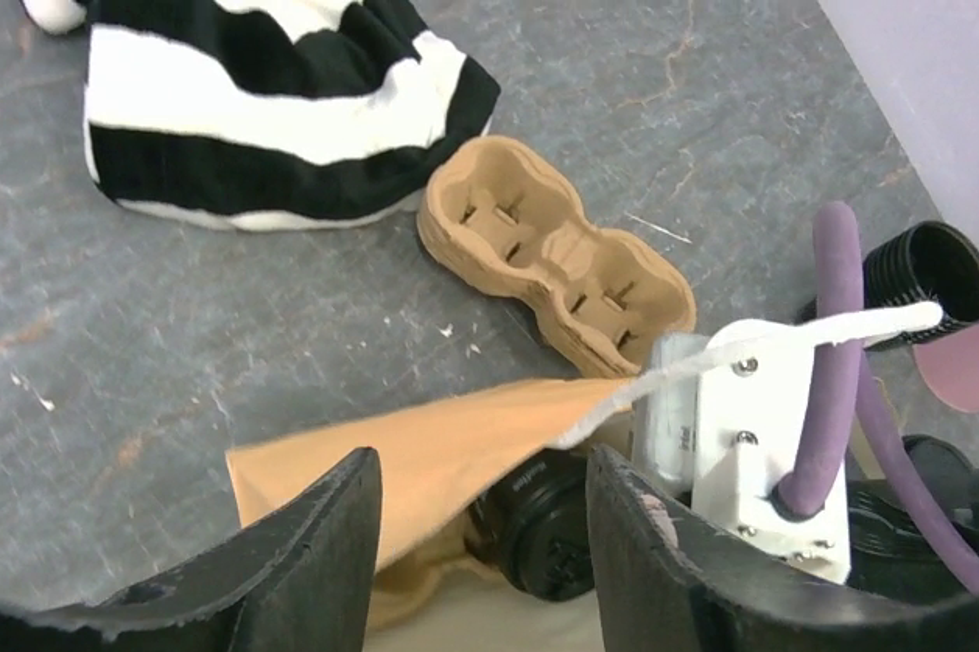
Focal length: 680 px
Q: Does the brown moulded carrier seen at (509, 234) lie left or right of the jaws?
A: right
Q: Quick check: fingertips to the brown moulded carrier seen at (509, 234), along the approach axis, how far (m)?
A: 0.334
